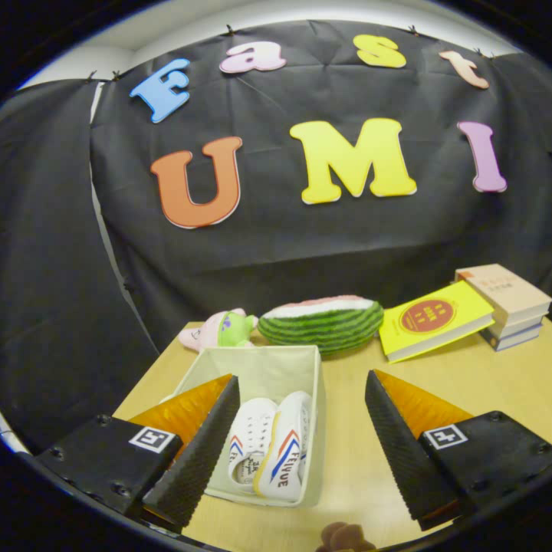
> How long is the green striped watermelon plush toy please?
The overall length of the green striped watermelon plush toy works out to 27.8 cm.
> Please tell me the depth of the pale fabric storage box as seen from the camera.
The pale fabric storage box appears at a camera distance of 34.8 cm.
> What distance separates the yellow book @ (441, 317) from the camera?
From where the picture was taken, the yellow book @ (441, 317) is about 50.2 cm away.
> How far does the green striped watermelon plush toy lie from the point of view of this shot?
In this image, the depth of the green striped watermelon plush toy is roughly 49.6 cm.
